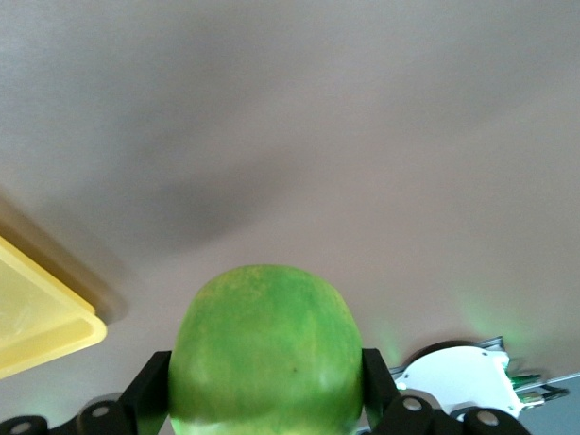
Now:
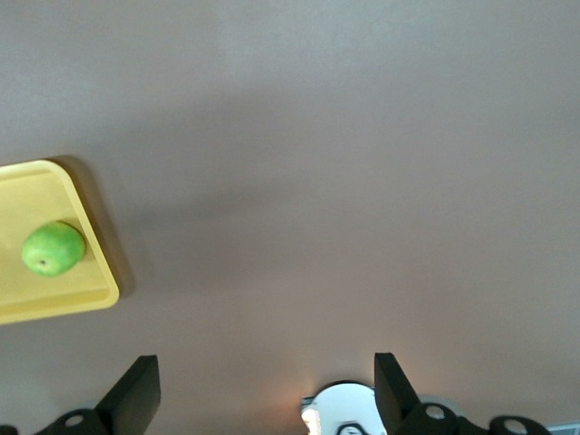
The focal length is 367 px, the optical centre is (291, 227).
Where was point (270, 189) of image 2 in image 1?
[273, 118]
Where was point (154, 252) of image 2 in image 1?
[129, 259]
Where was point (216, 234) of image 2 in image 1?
[209, 213]
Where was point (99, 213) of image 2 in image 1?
[22, 228]
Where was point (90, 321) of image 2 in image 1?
[91, 352]
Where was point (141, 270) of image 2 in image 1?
[123, 285]
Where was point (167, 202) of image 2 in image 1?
[113, 186]
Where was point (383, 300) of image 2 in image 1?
[491, 242]
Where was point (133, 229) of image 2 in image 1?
[84, 237]
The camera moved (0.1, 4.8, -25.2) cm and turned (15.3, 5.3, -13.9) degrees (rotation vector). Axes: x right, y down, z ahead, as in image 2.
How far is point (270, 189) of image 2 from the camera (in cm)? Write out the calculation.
In image 1: (273, 118)
Lens distortion: small
Without the rotation = (273, 118) rotated by (-15.3, -5.3, 13.9) degrees = (255, 213)
Shift in y = 213 − 189 = 24 px
Pixels from centre = 213 − 227 = -14 px
Depth = (focal length × move down − pixels from centre × move ahead) / shift = (367 × 4.8 − (-14) × (-25.2)) / 24 = (1761.6 − 352.8) / 24 = 1408.8 / 24 = 58.7 cm
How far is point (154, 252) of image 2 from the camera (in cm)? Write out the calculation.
In image 1: (129, 259)
Lens distortion: small
Without the rotation = (129, 259) rotated by (-15.3, -5.3, 13.9) degrees = (62, 316)
Shift in x = 62 − 154 = -92 px
Pixels from centre = 62 − 291 = -229 px
Depth = (focal length × move right − pixels from centre × move ahead) / shift = (367 × 0.1 − (-229) × (-25.2)) / (-92) = (36.7 − 5770.8) / (-92) = -5734.1 / (-92) = 62.3 cm
